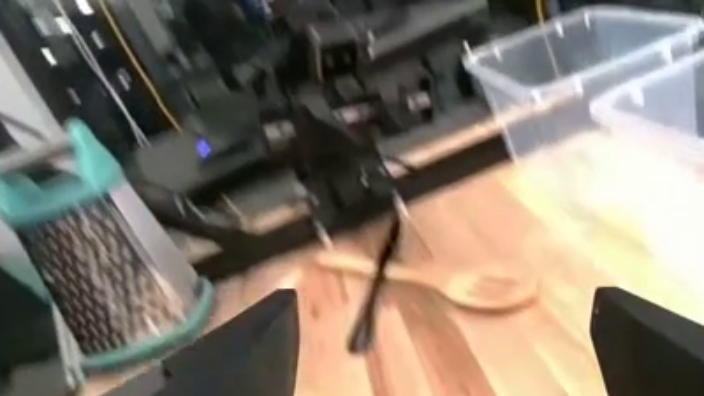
need distance point (592,159) to point (374,307)
1. 26 cm
2. 14 cm
3. 7 cm
Answer: 1.
How far is point (372,203) from where the picture was taken?
1. 45 cm
2. 134 cm
3. 77 cm
Answer: 3.
the depth at point (592,159)?
1. 83 cm
2. 55 cm
3. 124 cm
Answer: 2.
I need to know which of point (680,249) and point (319,111) is farther from the camera.
1. point (680,249)
2. point (319,111)
Answer: 2.
What is the true 3D distance from point (372,203) to point (359,85)?
1. 14 cm
2. 35 cm
3. 56 cm
4. 22 cm
Answer: 4.
Tell me the distance between the camera and point (359,85).
1. 59 cm
2. 40 cm
Answer: 1.
